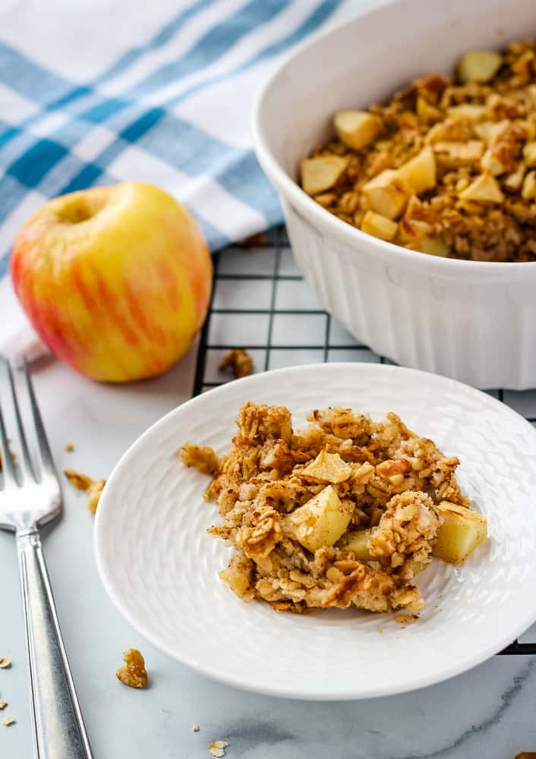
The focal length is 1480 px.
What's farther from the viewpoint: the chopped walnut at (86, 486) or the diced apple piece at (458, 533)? Looks like the chopped walnut.
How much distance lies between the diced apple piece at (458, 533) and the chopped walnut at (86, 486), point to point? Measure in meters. Straight line: 0.153 meters.
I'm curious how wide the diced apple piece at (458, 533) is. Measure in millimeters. Just about 19 millimeters.
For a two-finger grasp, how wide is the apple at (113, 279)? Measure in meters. Looks like 0.077 meters.
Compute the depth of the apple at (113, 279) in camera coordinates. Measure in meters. Looks like 0.577 meters.
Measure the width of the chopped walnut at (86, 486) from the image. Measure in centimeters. Somewhere near 1.1 centimeters.
